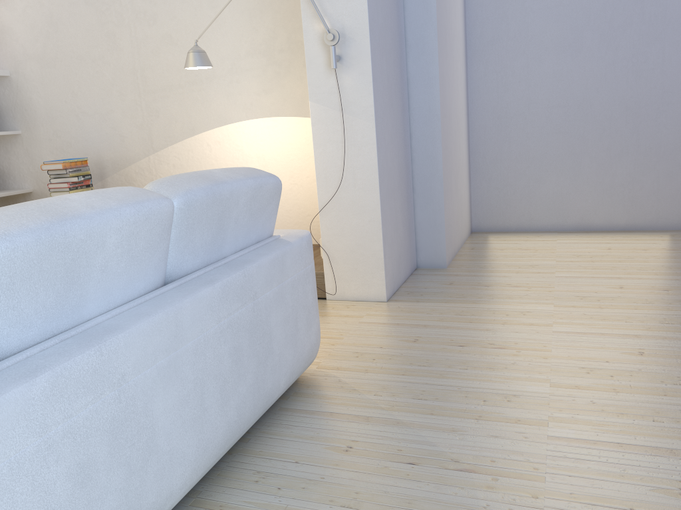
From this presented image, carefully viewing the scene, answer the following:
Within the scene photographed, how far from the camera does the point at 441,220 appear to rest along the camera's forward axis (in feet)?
12.2

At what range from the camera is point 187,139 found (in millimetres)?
4197

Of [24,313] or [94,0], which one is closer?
[24,313]

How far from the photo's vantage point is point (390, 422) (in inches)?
76.3

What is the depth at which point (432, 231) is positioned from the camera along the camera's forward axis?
3753 millimetres

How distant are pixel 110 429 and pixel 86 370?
0.15 metres

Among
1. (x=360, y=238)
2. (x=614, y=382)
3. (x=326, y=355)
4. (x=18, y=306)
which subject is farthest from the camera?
(x=360, y=238)

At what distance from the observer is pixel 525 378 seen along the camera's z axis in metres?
2.16

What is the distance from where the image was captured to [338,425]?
76.3 inches

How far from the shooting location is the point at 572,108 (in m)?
4.37

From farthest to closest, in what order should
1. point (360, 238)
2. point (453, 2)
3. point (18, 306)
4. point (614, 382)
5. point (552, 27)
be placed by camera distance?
1. point (552, 27)
2. point (453, 2)
3. point (360, 238)
4. point (614, 382)
5. point (18, 306)

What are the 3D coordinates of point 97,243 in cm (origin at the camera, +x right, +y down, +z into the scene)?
(-54, -3, 130)

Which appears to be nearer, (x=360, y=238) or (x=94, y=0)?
(x=360, y=238)

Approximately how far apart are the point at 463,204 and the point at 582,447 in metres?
2.88

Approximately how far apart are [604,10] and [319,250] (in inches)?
104

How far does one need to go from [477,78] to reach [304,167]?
163 centimetres

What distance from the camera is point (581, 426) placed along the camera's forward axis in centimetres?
182

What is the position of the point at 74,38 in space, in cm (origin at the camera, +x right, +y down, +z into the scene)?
(-195, -159, 432)

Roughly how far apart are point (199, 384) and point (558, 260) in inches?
112

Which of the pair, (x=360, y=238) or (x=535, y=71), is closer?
(x=360, y=238)

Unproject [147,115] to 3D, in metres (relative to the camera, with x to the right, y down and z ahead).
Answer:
(-1.40, -1.01, 4.26)

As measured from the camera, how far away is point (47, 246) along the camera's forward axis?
117cm

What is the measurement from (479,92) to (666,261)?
188cm
